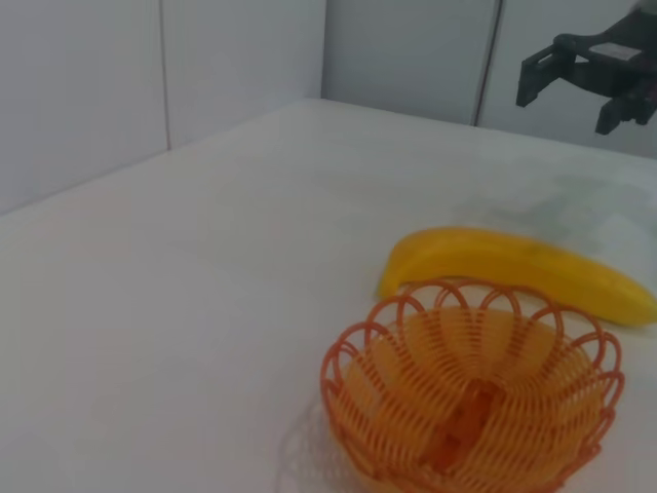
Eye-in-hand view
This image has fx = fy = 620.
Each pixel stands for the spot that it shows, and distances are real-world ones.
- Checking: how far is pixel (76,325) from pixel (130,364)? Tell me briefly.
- Estimated: 2.2 inches.
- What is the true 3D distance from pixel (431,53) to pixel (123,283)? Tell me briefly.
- About 25.2 inches apart.
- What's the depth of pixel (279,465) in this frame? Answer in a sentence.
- I'd say 11.7 inches.
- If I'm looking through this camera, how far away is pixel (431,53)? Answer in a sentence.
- It's about 35.9 inches away.
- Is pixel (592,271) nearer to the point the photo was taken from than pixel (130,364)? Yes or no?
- no
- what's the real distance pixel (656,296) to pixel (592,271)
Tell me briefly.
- Estimated: 2.7 inches.
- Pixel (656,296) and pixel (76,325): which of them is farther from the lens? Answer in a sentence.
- Pixel (656,296) is deeper.
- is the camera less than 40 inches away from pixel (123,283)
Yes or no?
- yes
